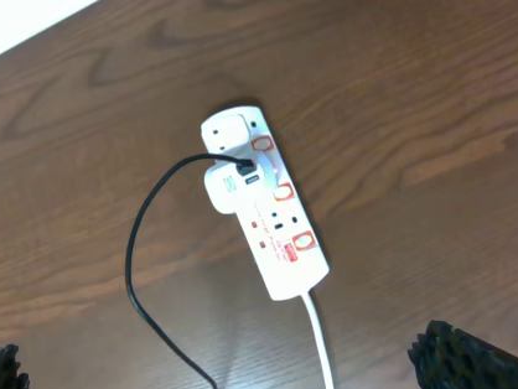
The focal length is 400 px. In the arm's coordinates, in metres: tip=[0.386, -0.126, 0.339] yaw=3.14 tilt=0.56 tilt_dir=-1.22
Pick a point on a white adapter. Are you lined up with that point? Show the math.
White adapter: pixel (254, 193)
Where the gripper would land: (273, 285)
Gap right in the picture ≈ -0.016 m
Gap up in the picture ≈ 0.090 m
Picture right, in the arm's axes = (cos(yaw), sin(yaw)) = (cos(3.14), sin(3.14)) = (-1.000, 0.002)
Picture up, in the arm's axes = (-sin(yaw), cos(yaw)) = (-0.002, -1.000)
Move = gap right × picture right + gap up × picture up = -0.016 × (-1.000, 0.002) + 0.090 × (-0.002, -1.000) = (0.016, -0.090) m
Target = tip + move = (0.386, -0.126) + (0.016, -0.090) = (0.402, -0.216) m
Distance to move = √(0.016² + (-0.090)²) = 0.091 m
Lined up (within 0.02 m)? 0.091 ≥ 0.02, so no
